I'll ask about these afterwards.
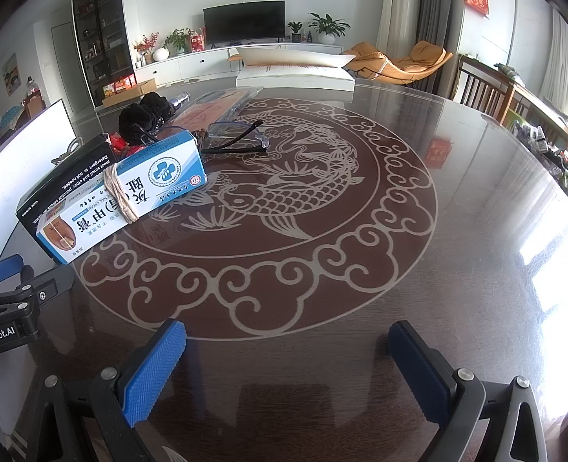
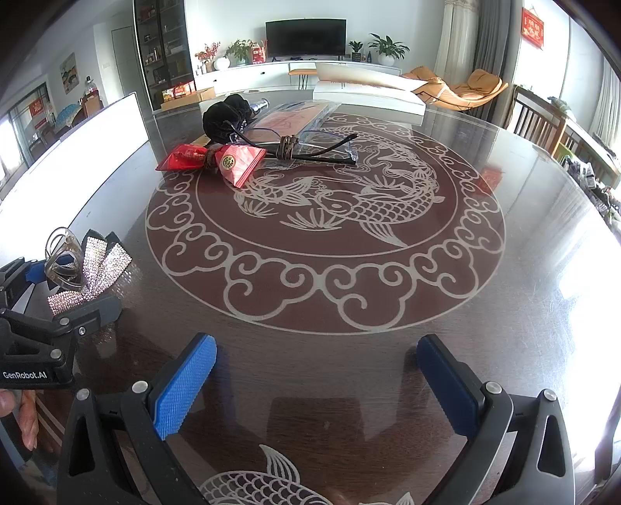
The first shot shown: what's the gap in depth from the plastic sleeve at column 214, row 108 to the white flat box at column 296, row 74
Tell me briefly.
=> 10.1cm.
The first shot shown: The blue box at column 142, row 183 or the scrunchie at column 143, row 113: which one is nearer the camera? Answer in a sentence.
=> The nearer one is the blue box.
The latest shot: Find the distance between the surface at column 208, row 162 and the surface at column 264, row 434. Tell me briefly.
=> Close to 28.7cm.
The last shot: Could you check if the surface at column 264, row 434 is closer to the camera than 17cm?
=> yes
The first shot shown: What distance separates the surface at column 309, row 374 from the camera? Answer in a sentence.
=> It's 12.5cm away.
